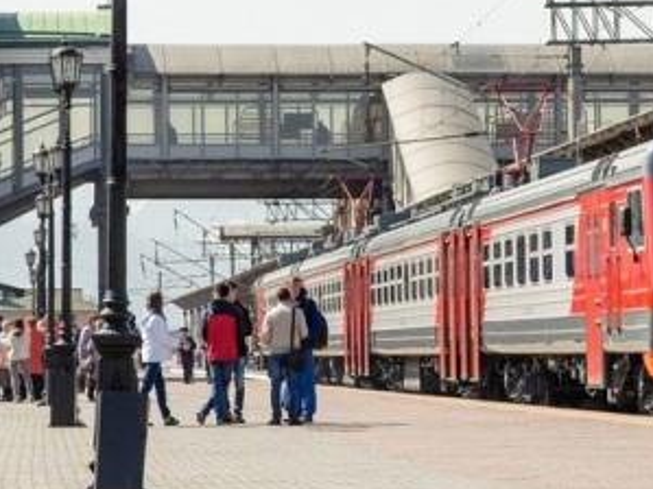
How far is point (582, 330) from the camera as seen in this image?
30.3 meters

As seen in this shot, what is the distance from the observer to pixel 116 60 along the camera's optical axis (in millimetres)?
17672

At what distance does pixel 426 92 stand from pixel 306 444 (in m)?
52.0

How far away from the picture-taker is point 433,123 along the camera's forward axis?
74240 millimetres

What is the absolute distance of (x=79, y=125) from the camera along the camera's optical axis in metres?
78.4

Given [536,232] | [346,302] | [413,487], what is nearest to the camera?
[413,487]

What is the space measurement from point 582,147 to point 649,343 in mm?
21075

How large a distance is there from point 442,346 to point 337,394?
231 inches

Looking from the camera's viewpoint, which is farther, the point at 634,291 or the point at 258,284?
the point at 258,284

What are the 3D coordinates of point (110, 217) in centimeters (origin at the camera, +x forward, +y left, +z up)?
(1736, 144, 18)

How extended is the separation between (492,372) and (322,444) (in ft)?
45.6

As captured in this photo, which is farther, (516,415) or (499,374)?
(499,374)

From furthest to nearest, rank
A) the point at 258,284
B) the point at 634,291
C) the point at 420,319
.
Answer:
the point at 258,284 → the point at 420,319 → the point at 634,291

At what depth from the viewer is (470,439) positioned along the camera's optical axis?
24.1 meters

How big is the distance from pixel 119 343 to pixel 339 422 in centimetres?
1305

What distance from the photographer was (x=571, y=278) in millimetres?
30633

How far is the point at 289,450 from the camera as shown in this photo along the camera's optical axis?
22701 millimetres

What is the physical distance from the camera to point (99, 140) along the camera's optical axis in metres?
77.5

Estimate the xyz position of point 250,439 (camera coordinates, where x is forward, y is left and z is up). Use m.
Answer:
(25.30, 0.74, -1.90)

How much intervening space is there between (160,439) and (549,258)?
7.74m

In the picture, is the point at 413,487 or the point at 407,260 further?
the point at 407,260

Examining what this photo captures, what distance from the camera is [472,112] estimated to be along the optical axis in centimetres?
7561

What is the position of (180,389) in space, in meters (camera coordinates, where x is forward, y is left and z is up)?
(55.77, 3.14, -3.11)
